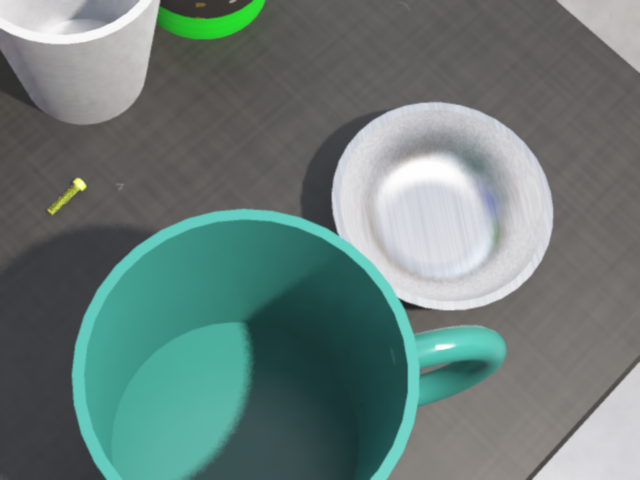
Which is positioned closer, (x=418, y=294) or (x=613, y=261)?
(x=418, y=294)

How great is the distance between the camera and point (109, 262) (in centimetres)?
40.8

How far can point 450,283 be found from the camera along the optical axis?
0.41 metres

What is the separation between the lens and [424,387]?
14.60 inches

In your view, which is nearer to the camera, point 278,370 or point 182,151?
point 278,370

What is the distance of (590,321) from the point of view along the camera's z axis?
1.374 ft

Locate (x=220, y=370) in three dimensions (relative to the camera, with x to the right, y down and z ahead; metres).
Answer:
(-0.035, 0.045, 0.394)

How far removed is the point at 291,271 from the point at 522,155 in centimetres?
11.6

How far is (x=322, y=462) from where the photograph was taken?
386 millimetres

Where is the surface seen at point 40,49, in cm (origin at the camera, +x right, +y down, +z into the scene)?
(-8.8, -6.0, 35.8)

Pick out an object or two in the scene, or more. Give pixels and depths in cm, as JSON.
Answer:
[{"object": "bowl", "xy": [444, 205], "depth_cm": 42.5}]

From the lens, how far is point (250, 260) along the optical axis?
340 millimetres

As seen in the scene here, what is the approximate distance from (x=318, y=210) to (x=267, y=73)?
60mm

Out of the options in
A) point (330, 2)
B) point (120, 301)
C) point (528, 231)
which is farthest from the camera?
point (330, 2)

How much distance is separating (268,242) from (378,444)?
2.71 inches

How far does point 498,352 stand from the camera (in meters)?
0.33

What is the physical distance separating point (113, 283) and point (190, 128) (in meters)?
0.14

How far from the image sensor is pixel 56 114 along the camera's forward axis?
0.42 m
